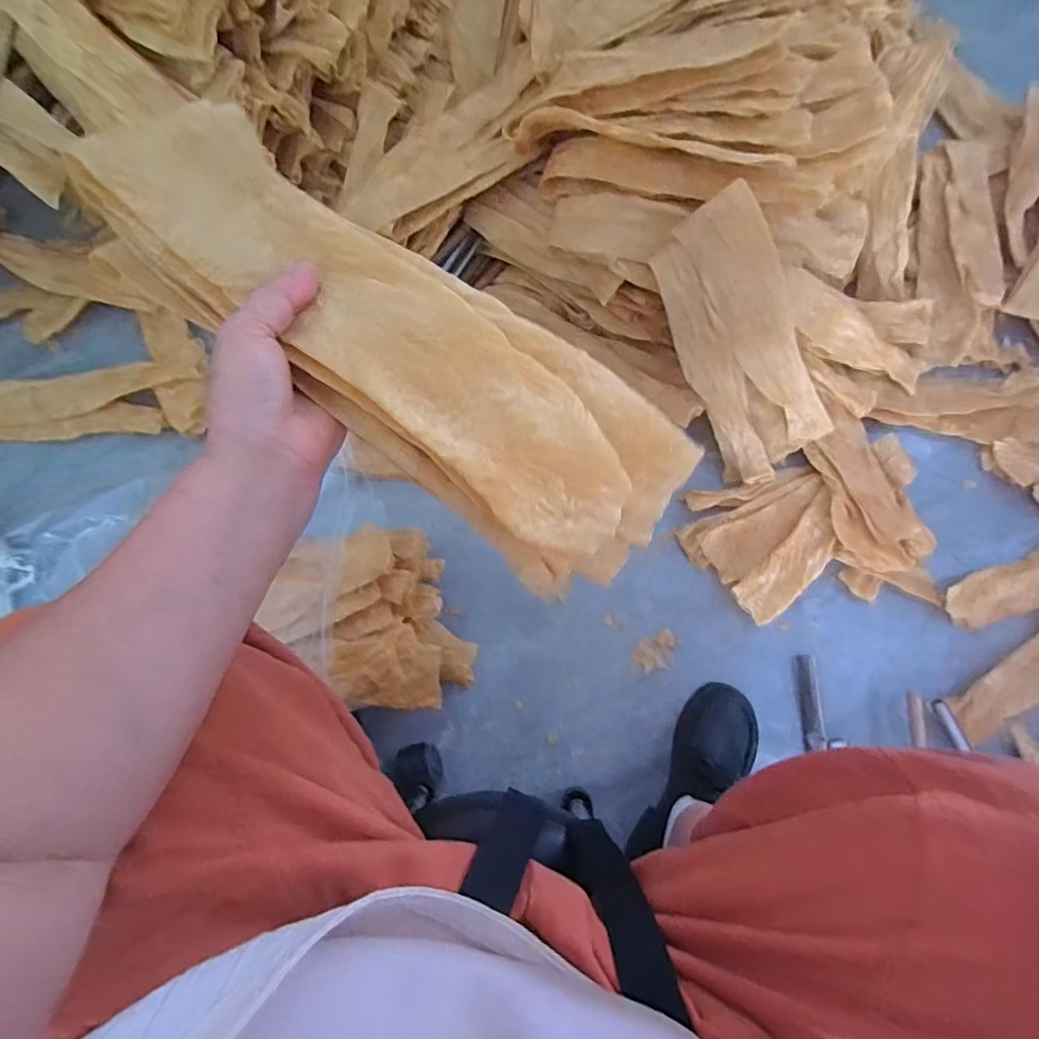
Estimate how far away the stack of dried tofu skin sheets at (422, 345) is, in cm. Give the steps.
Endpoints: (131, 124), (648, 543)
Actual span ≈ 37.2 cm
Span in the image = sqrt((648 - 131)^2 + (543 - 124)^2) = 665 px
Focal length ≈ 540 px
Depth = focal length * actual span / span in the image = 540 * 37.2 / 665 = 30.2 cm
